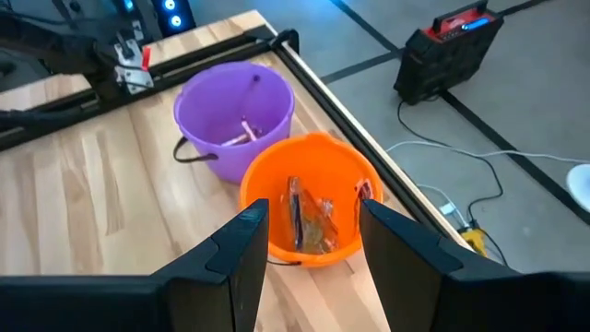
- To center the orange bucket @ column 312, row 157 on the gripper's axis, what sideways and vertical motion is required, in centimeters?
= 1.4 right, 8.1 down
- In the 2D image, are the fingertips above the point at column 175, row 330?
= yes
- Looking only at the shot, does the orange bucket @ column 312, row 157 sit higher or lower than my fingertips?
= higher
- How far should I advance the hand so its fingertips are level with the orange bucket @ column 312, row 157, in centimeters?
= 29.4
